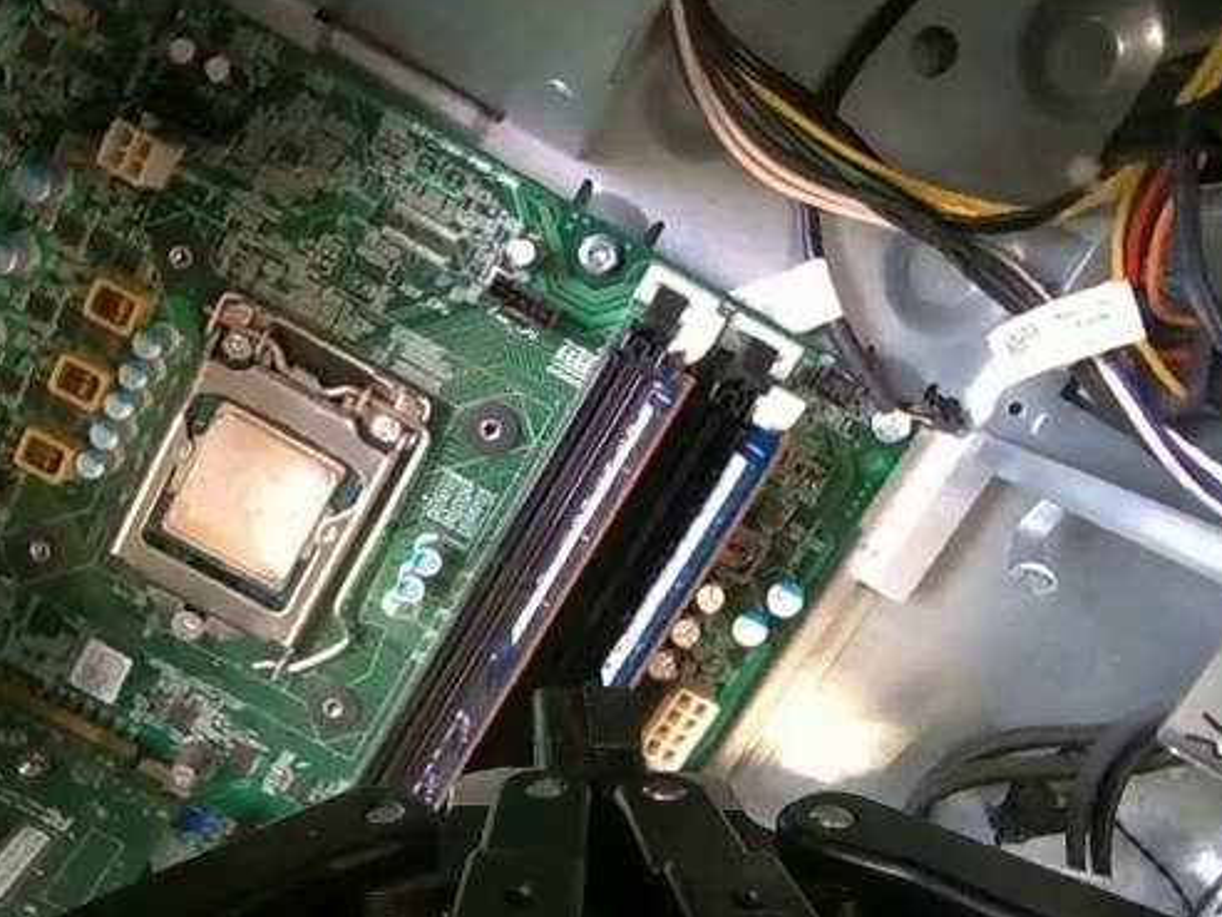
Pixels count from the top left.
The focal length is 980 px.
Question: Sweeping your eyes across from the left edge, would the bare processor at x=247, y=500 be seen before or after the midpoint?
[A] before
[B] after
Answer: A

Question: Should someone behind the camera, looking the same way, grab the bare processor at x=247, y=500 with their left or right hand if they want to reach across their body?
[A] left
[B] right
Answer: B

